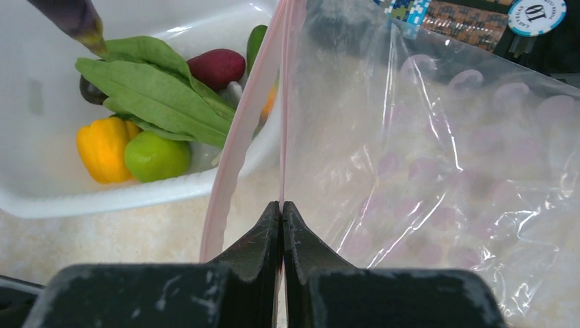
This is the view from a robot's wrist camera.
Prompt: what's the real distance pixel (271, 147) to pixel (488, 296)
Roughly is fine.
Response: 19 cm

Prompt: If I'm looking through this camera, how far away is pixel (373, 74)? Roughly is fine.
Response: 36 cm

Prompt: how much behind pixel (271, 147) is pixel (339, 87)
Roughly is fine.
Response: 15 cm

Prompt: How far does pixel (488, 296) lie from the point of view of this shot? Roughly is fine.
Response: 3 cm

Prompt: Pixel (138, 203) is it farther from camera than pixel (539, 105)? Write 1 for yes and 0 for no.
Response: 0

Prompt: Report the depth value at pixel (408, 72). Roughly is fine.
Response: 34 cm

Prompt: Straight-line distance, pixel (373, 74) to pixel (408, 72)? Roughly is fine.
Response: 4 cm

